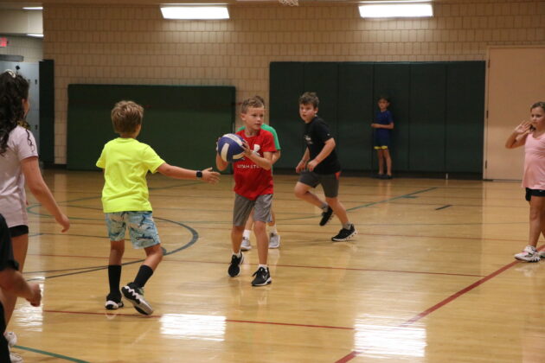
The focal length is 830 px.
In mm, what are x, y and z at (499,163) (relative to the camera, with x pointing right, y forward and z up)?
(4781, 17422, 373)

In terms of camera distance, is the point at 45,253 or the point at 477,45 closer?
the point at 45,253

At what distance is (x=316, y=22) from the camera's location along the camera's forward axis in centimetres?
1808

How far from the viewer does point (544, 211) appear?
773 cm

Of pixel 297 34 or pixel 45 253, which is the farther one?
pixel 297 34

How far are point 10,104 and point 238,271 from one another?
3.15 meters

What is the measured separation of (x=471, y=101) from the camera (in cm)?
1742

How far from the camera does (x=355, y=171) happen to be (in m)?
18.3

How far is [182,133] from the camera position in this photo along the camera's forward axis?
18.7 meters

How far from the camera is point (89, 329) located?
525 cm

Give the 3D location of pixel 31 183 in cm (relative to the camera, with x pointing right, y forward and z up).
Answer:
(-127, 437, -1)

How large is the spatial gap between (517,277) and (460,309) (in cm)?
144

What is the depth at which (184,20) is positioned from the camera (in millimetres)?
18688

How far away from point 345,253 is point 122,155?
3335 millimetres

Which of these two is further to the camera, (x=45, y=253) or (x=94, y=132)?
(x=94, y=132)

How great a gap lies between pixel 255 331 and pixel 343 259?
9.25ft

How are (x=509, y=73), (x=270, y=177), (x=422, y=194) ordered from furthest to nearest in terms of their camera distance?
(x=509, y=73) > (x=422, y=194) > (x=270, y=177)

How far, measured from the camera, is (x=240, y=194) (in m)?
6.82

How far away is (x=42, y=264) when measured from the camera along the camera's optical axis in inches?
296

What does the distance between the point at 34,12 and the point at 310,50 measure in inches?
311

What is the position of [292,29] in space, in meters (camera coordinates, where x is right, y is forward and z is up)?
(0.45, 18.20, 3.34)

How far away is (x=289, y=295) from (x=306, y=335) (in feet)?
3.95

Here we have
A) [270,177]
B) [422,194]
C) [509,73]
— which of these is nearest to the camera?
[270,177]
